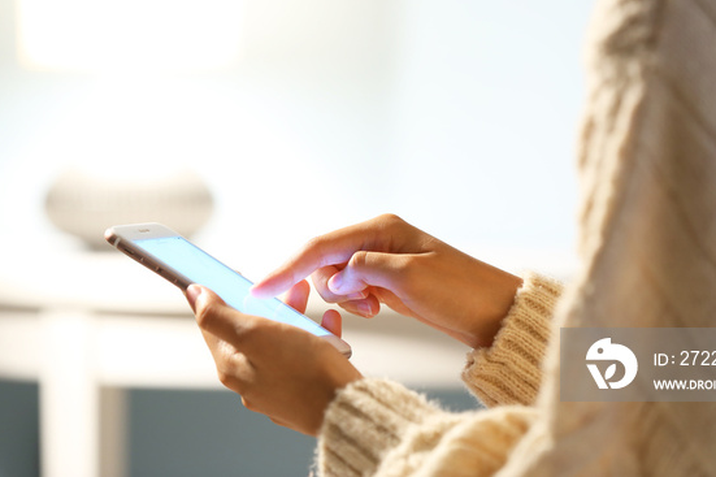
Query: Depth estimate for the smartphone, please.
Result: 68 centimeters
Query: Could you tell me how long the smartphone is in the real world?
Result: 14 centimeters
